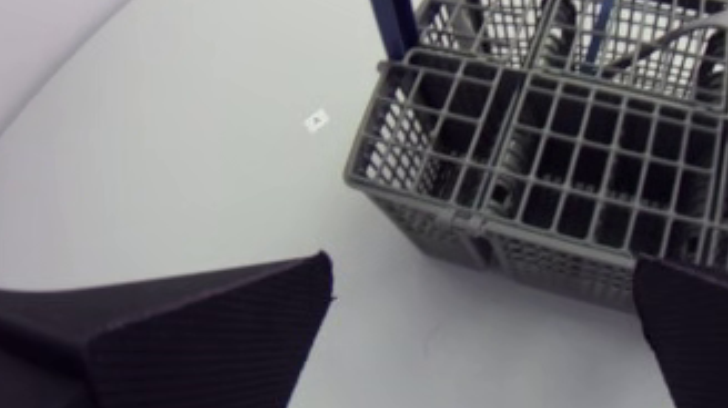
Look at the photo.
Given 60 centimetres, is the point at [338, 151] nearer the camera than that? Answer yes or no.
Yes
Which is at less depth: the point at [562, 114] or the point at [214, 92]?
point at [562, 114]
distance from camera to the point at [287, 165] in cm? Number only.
38.8
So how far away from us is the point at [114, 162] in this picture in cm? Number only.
46.8
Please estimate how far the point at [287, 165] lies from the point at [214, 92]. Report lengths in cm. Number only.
12.5
